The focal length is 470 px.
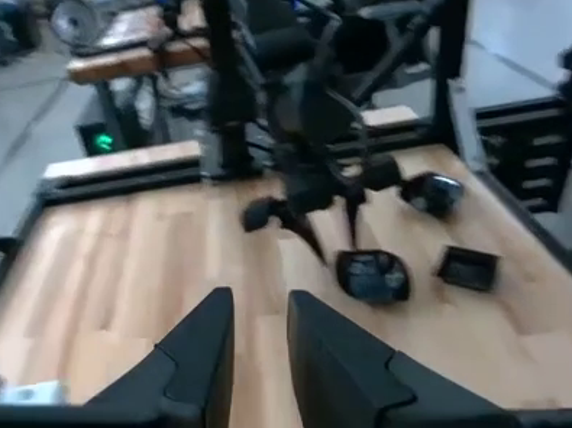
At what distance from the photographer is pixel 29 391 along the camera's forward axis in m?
0.321

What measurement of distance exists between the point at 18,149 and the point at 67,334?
3.238m

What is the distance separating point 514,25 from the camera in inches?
137.27

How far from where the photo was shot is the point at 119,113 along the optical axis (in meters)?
1.808

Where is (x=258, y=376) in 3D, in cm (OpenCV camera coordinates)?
(-2.9, 17.0, 48.3)

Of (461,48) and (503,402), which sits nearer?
(503,402)

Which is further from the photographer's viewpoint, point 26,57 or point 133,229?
point 26,57

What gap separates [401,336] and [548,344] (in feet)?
0.447

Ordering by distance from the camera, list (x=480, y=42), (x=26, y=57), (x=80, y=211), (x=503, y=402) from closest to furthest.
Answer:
(x=503, y=402) < (x=80, y=211) < (x=480, y=42) < (x=26, y=57)

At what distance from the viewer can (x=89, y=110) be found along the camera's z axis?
2216 mm

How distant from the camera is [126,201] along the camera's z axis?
2.647 feet

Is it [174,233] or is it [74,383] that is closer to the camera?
[74,383]

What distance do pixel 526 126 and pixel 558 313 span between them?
43.3 cm

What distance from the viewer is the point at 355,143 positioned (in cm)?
85.7

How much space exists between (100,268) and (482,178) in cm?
58.6

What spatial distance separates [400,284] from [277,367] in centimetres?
16.6

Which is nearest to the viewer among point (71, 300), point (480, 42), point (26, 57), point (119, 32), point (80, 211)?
point (71, 300)

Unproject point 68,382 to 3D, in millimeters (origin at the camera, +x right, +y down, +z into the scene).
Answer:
(-242, 189, 490)

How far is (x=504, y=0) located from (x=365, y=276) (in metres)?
3.790

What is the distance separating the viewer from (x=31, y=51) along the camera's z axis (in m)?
5.240

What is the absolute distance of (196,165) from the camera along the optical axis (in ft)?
2.840

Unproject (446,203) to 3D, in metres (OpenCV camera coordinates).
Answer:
(0.218, -0.014, 0.679)

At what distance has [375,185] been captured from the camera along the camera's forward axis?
1.718 ft
